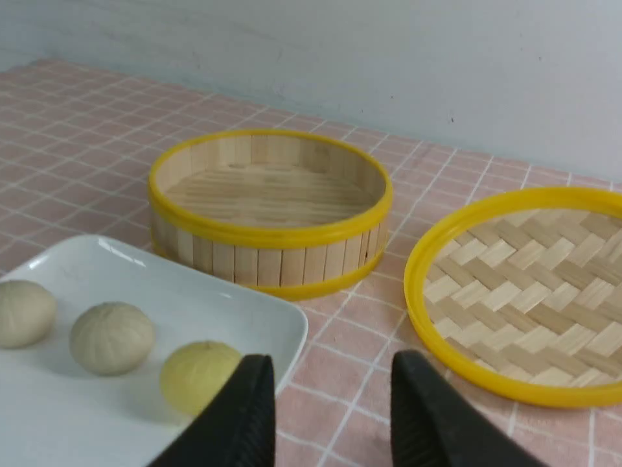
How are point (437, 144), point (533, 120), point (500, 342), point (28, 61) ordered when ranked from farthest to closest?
1. point (28, 61)
2. point (437, 144)
3. point (533, 120)
4. point (500, 342)

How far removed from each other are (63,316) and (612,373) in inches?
15.44

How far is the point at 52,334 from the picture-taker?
0.427 meters

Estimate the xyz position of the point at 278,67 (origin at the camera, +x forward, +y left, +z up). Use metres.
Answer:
(0.888, 0.048, 0.250)

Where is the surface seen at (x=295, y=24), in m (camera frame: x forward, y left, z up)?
(0.846, 0.023, 0.297)

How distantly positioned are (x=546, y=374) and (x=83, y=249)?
37.4cm

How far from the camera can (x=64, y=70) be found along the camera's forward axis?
1.034m

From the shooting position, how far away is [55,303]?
0.430 m

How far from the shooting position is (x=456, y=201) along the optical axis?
667 millimetres

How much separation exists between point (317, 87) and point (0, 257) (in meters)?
0.513

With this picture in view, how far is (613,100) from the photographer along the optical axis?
0.703 meters

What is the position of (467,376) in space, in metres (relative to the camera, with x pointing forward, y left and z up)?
(0.411, -0.109, -0.100)

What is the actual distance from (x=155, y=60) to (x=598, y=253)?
77.1 centimetres

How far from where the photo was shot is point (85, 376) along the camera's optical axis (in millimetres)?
393

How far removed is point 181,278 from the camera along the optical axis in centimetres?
47.8

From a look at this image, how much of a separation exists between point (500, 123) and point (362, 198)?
292 millimetres

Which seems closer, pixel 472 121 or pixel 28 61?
pixel 472 121

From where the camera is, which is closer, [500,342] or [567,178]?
[500,342]

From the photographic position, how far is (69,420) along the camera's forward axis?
0.360m

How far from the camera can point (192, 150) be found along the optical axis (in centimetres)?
60.4

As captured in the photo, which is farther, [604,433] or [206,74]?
[206,74]

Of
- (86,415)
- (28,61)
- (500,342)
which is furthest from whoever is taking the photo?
(28,61)

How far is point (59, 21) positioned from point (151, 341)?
86.4 centimetres
